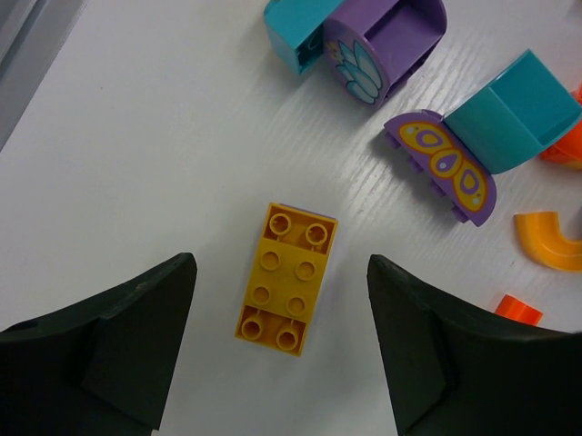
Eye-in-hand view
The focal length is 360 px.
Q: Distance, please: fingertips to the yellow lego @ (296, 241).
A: Around 1.5 cm to the yellow lego @ (296, 241).
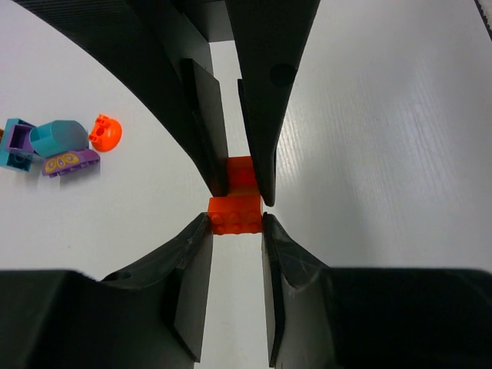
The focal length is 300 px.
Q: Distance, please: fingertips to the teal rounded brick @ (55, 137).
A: Around 30.1 cm to the teal rounded brick @ (55, 137).
